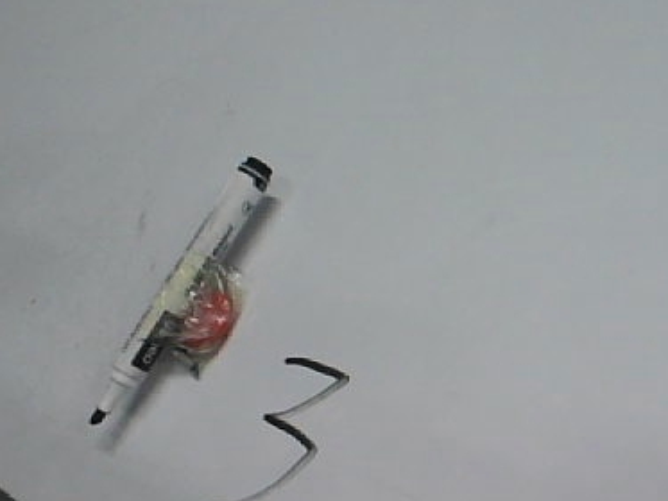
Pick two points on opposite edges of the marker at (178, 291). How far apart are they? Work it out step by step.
Physical size: about 14.1 cm
Opposite edges: (96, 422), (262, 161)
Size in the image = sqrt((262 - 96)^2 + (422 - 161)^2) = 309 px
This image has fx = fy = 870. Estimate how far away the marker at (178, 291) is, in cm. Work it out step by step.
Distance from the camera = focal length * physical size / size in the image = 870 * 14.1 / 309 = 39.7 cm
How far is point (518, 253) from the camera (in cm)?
36.2
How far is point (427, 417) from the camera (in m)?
0.350
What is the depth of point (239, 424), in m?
0.383
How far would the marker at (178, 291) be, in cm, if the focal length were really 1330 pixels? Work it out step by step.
Distance from the camera = focal length * physical size / size in the image = 1330 * 14.1 / 309 = 60.7 cm
